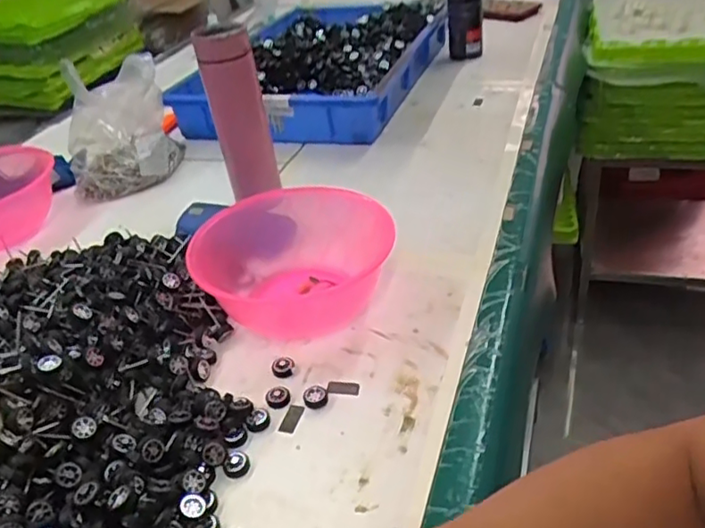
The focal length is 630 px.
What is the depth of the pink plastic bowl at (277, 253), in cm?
64.6
